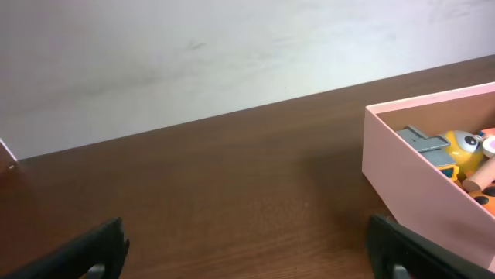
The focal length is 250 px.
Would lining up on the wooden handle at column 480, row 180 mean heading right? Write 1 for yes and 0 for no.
1
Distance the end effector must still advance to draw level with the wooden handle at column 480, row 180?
Around 5.0 inches to go.
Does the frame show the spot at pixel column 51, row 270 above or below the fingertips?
The spot at pixel column 51, row 270 appears below the fingertips in the frame.
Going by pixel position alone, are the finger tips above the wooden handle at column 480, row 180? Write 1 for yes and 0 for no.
0.
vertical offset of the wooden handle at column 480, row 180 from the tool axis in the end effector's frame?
It's 2.7 inches down in the gripper's frame.
